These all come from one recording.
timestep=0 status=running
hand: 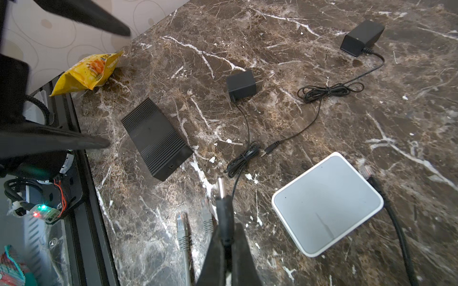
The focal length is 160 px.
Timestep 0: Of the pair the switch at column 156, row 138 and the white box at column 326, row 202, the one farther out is the switch.
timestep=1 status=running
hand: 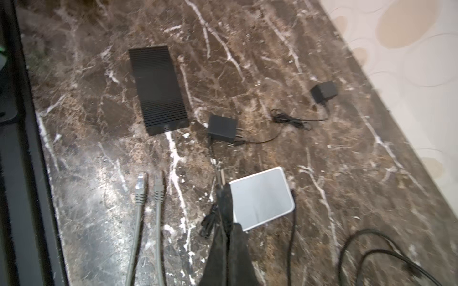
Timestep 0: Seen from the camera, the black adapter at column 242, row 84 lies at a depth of 27.2 centimetres.
